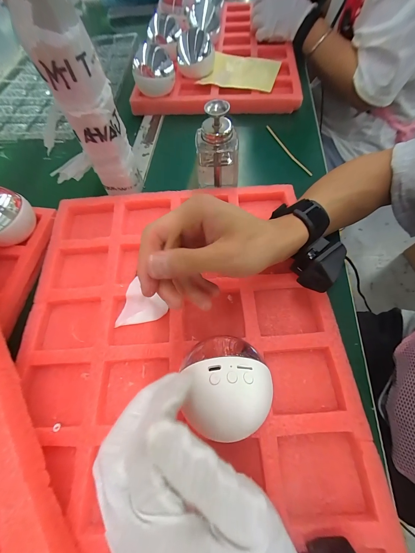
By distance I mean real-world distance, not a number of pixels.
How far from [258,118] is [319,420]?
506 millimetres

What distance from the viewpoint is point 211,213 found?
0.17 m

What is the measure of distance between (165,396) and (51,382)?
16.7cm

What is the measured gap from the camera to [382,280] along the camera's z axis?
41.88 inches

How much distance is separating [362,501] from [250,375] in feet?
0.48

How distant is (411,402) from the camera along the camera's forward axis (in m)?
0.32

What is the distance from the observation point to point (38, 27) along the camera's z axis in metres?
0.18

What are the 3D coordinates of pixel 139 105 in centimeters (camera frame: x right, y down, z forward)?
(-13.5, -34.2, 44.8)

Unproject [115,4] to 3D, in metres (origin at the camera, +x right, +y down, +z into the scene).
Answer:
(-0.299, -0.884, 0.729)

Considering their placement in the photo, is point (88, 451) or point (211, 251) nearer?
point (211, 251)

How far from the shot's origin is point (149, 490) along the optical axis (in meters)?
0.10

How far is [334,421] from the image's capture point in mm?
195

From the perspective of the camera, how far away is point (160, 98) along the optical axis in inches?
16.89

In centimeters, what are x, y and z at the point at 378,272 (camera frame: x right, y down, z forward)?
(84.2, -2.0, 110.9)

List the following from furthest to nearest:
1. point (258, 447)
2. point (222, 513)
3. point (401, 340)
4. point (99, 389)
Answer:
1. point (401, 340)
2. point (99, 389)
3. point (258, 447)
4. point (222, 513)

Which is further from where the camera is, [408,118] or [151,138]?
[408,118]

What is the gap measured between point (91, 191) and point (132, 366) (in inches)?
18.71

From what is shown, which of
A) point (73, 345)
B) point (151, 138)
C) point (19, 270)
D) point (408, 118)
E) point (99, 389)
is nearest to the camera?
point (99, 389)

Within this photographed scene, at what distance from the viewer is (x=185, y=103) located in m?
0.44

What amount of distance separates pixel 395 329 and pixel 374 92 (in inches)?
18.69

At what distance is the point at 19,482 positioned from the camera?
0.15 m

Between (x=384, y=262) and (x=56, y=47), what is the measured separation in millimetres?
1387
